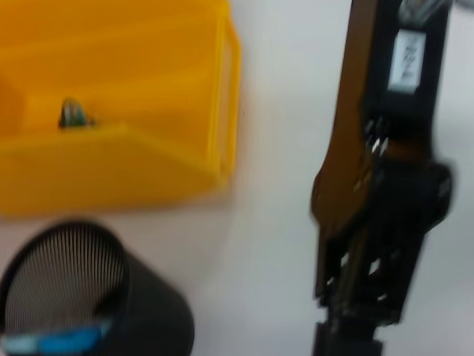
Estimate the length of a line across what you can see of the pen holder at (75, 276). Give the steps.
True size ≈ 12.5 cm
Edge pixels: (2, 279), (192, 336)
Apparent size = sqrt((192 - 2)^2 + (336 - 279)^2) = 198 px
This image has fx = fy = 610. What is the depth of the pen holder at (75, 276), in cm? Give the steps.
Distance from the camera = focal length * true size / apparent size = 610 * 12.5 / 198 = 38.5 cm
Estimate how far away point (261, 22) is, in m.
0.508
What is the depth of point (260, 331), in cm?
39.3
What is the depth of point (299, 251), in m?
0.409
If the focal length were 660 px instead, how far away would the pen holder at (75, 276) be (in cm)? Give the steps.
Distance from the camera = focal length * true size / apparent size = 660 * 12.5 / 198 = 41.7 cm
